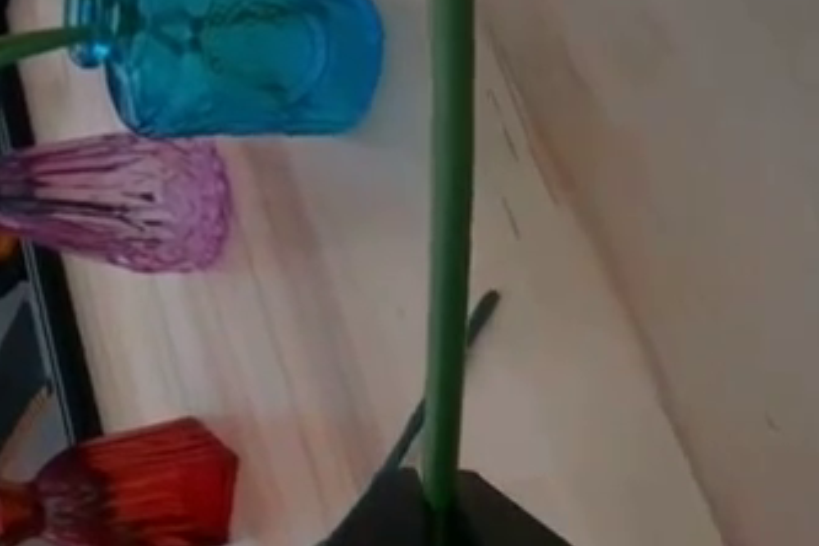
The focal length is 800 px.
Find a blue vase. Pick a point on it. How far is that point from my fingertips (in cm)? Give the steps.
Where the fingertips would meet: pixel (450, 510), depth ≈ 11.0 cm
Blue vase: pixel (232, 45), depth ≈ 25.3 cm
Ahead = object depth - fingertip depth = 25.3 - 11.0 = 14.3 cm
Right of the fingertips ≈ -5.6 cm
Down from the fingertips ≈ -12.3 cm
Distance = √(ahead² + right² + down²) = √(14.3² + (-5.6)² + (-12.3)²) = 19.7 cm
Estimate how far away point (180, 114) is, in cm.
26.5
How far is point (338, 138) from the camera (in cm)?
30.8
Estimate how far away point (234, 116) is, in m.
0.272
